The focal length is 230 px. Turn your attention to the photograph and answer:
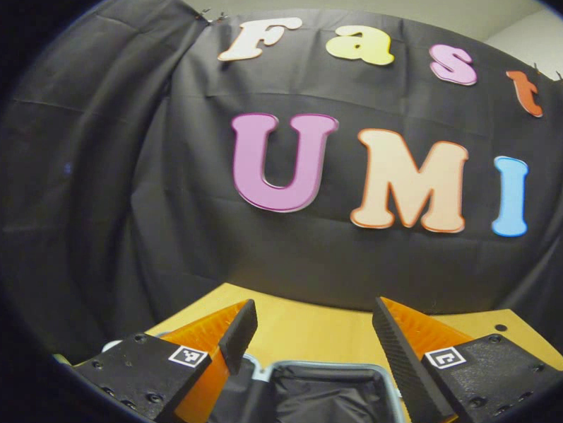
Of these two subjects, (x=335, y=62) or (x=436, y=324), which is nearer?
(x=436, y=324)

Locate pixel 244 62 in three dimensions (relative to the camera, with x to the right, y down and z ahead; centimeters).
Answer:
(-15.2, -57.0, 61.2)

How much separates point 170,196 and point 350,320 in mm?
727

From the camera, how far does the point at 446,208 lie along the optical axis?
0.499 m

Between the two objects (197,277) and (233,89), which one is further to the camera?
(197,277)

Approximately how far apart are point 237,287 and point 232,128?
56.9 cm

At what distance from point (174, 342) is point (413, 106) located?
723mm

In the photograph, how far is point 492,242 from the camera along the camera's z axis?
1.510 ft

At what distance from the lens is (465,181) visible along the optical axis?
477 millimetres

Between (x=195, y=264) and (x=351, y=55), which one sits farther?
(x=195, y=264)

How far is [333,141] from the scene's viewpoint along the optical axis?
0.561 meters

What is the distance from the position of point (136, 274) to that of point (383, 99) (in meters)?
1.111

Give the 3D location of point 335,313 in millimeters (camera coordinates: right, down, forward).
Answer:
(148, 338, 587)

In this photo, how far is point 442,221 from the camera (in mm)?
506

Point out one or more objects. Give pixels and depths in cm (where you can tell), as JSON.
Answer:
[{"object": "wooden table", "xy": [311, 329], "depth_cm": 50.9}, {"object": "suitcase", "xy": [318, 410]}]

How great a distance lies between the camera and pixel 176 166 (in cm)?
70.7

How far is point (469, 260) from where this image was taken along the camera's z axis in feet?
1.604

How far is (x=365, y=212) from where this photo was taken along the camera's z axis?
0.559 m
